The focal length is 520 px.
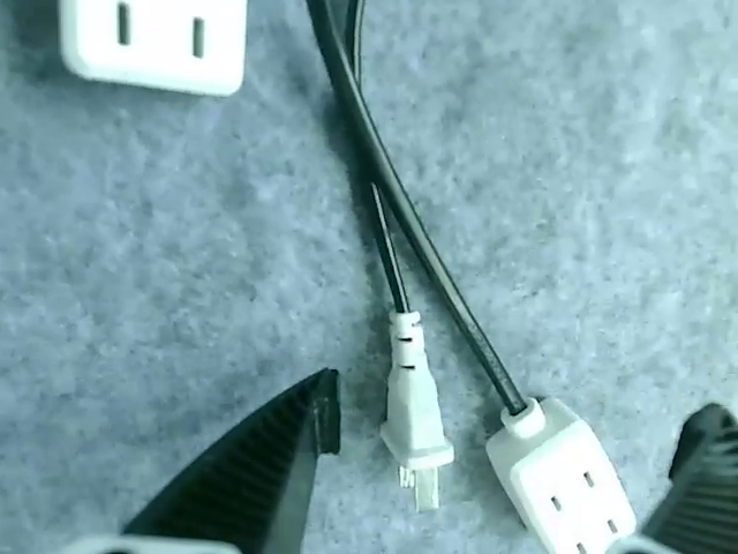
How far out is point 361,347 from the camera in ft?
0.47

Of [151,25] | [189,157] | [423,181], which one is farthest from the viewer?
[423,181]

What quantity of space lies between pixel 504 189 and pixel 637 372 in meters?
0.09

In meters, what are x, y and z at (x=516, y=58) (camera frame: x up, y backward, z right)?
(0.054, -0.129, 0.033)

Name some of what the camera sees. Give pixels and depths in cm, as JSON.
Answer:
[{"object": "white two-prong plug", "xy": [415, 433], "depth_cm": 13.9}, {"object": "white outlet block", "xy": [562, 491], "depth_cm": 14.9}]

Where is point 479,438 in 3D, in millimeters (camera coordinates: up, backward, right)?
(-52, -169, 31)

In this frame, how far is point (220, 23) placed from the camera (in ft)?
0.31

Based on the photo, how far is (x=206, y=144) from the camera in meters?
0.11

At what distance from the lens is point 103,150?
106 millimetres

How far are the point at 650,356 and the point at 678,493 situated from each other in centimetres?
11.1

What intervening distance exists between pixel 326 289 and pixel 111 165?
5.5 centimetres

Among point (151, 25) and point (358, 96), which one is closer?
point (151, 25)

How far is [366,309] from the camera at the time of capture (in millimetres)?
139

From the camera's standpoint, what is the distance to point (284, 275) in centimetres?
12.8

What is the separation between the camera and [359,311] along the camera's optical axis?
0.454 ft

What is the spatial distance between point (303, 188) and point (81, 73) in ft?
0.16

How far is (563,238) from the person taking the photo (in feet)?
0.50

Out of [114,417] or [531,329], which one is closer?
[114,417]
